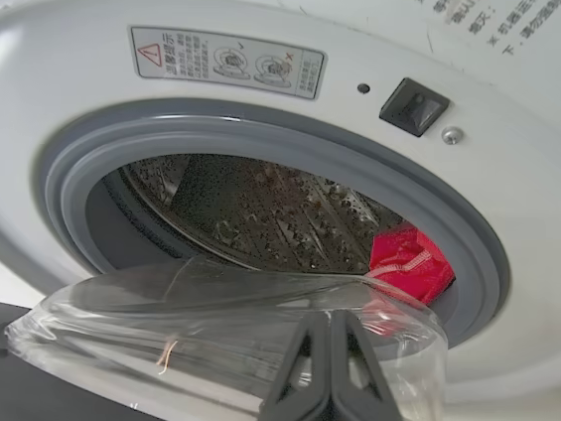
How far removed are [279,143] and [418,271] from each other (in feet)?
0.764

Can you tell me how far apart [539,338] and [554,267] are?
0.104 m

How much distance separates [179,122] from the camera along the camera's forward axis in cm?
23.9

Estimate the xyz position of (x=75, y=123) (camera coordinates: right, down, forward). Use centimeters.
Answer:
(-10.5, -4.4, 26.0)

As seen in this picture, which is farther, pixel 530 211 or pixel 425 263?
pixel 425 263

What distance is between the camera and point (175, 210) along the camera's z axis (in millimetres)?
490

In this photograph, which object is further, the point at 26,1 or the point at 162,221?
the point at 162,221

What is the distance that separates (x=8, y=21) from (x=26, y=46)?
0.020 m

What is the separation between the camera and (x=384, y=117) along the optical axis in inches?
8.21

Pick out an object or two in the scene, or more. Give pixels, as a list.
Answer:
- glass bowl (215,337)

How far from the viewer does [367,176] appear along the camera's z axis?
0.780 feet

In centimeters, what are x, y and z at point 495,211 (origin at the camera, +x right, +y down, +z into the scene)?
(11.2, 0.1, 24.7)

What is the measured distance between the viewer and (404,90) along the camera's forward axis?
19.4 centimetres

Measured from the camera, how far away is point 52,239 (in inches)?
15.32

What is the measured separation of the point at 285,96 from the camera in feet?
0.700

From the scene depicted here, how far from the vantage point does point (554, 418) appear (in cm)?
45.3

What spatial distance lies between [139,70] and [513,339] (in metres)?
0.325
